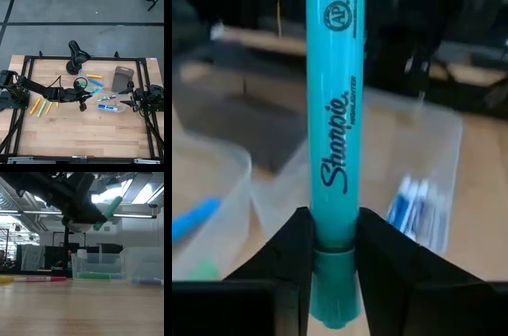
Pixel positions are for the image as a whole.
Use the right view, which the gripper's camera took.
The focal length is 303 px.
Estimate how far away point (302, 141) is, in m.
0.316
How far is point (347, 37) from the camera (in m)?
0.081
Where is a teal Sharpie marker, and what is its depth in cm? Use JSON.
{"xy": [334, 139], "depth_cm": 8.8}
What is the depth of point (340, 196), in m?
0.092
